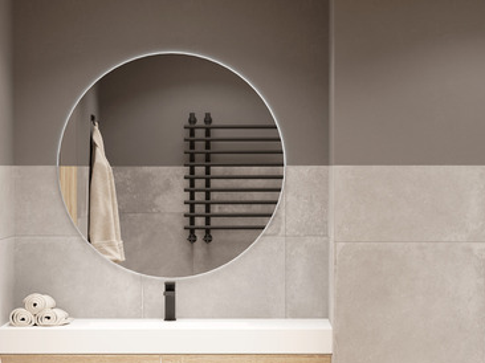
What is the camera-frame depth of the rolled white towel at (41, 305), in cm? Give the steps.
Edge pixels: (22, 304), (56, 304)
Physical span across the view ~ 13.9 cm
Span in pixels = 56 - 22 = 34 px
Focal length ~ 1200 px
Distance from the camera = focal length * physical span / span in pixels = 1200 * 13.9 / 34 = 490.6 cm
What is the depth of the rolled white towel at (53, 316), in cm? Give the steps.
Edge pixels: (35, 322), (71, 319)
Physical span across the view ~ 14.6 cm
Span in pixels = sqrt((71 - 35)**2 + (322 - 319)**2) = 36 px
Distance from the camera = focal length * physical span / span in pixels = 1200 * 14.6 / 36 = 486.7 cm
